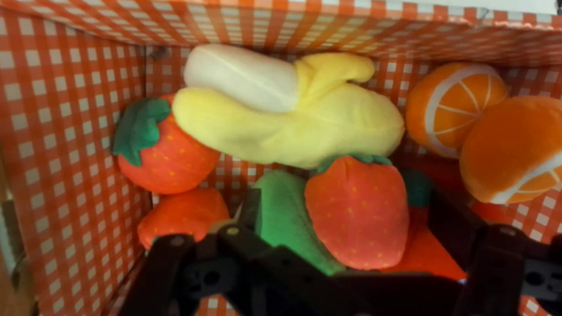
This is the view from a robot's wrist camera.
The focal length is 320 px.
Query: Give the depth of pixel 517,91 relative to the camera. Round it. Spell it out.
Result: Nineteen centimetres.
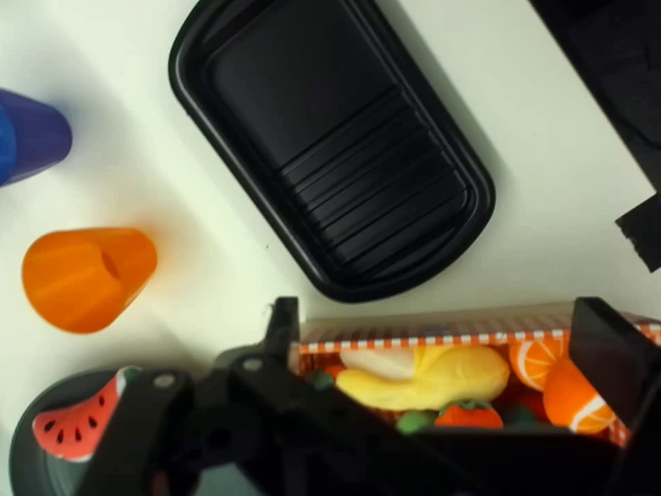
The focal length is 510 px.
Query: Give the depth of the orange at 571,388 relative to the camera. Round it. Spell it out.
Result: Thirty-two centimetres.
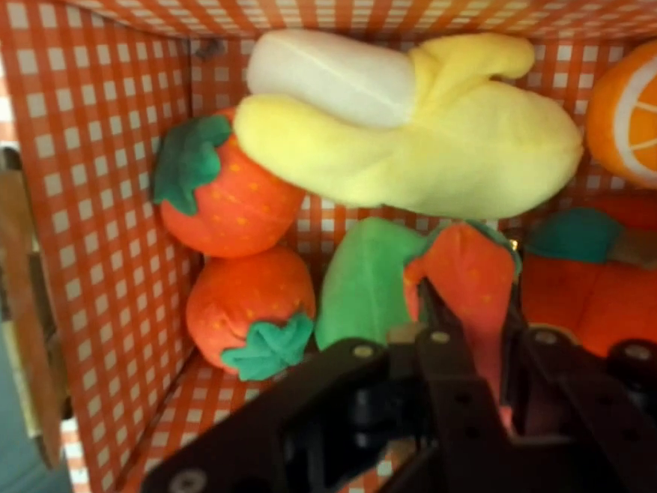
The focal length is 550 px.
Query: Give the depth of pixel 461,194 relative to the camera. Round it. Spell it out.
Result: Nineteen centimetres.
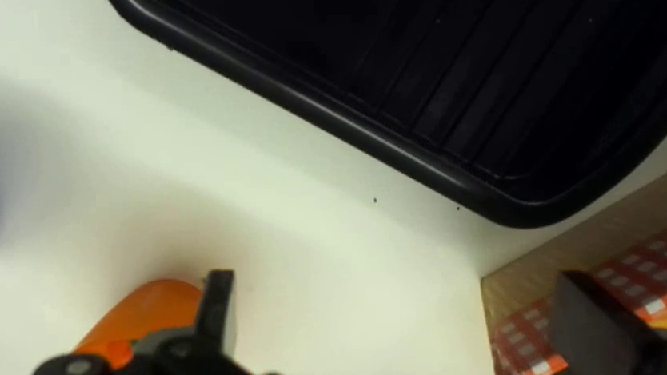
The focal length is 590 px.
Query: Give the depth of the orange cup at 154,310 relative to the camera. Round it. Spell it out.
Result: Twenty-four centimetres.
